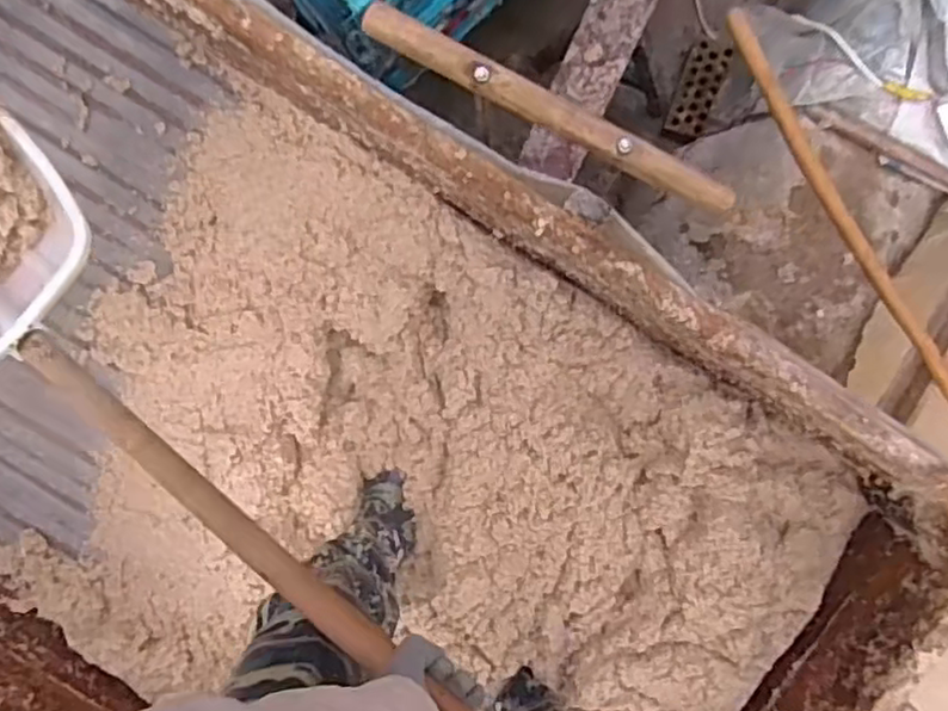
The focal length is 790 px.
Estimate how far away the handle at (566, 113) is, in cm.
75.2
